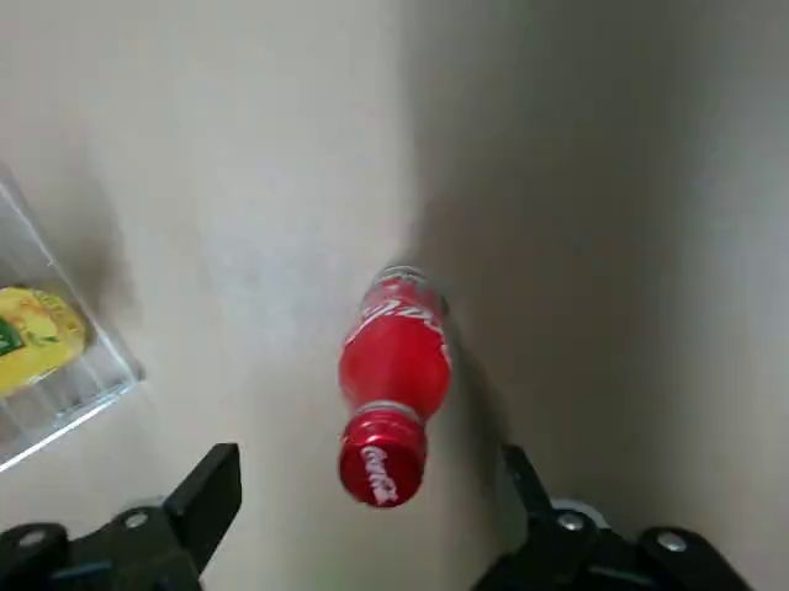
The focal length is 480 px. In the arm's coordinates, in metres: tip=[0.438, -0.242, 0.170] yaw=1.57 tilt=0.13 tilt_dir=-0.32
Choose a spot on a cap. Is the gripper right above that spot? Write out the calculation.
Cap: pixel (385, 443)
Where the gripper would land: (371, 457)
Gap right in the picture ≈ 0.005 m
Gap up in the picture ≈ 0.007 m
Picture right, in the arm's axes = (cos(yaw), sin(yaw)) = (cos(1.57), sin(1.57)) = (0.001, 1.000)
Picture up, in the arm's axes = (-sin(yaw), cos(yaw)) = (-1.000, 0.001)
Move = gap right × picture right + gap up × picture up = 0.005 × (0.001, 1.000) + 0.007 × (-1.000, 0.001) = (-0.007, 0.005) m
Goal = tip + move = (0.438, -0.242) + (-0.007, 0.005) = (0.431, -0.237) m
Distance to move = √((-0.007)² + 0.005²) = 0.009 m
Lined up (within 0.02 m)? 0.009 < 0.02, so yes
